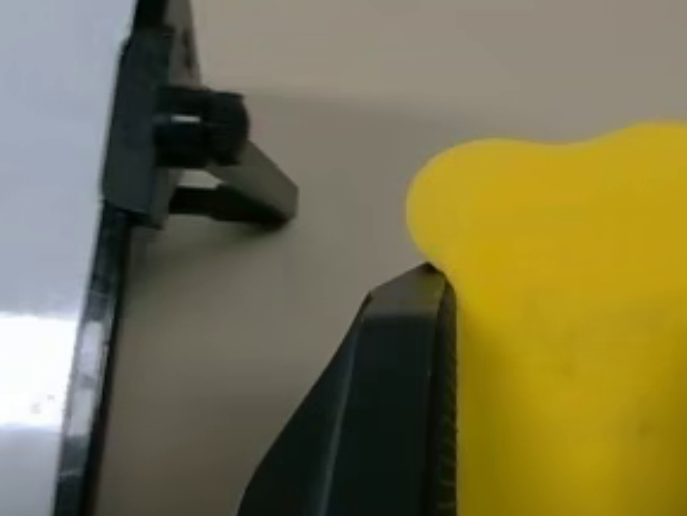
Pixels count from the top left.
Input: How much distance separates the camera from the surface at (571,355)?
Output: 3.5 inches
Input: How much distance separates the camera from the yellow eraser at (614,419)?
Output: 3.4 inches
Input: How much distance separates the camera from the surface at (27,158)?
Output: 6.8 inches
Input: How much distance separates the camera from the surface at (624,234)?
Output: 3.7 inches
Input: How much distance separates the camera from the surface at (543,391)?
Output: 3.5 inches
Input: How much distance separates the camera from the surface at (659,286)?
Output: 3.5 inches
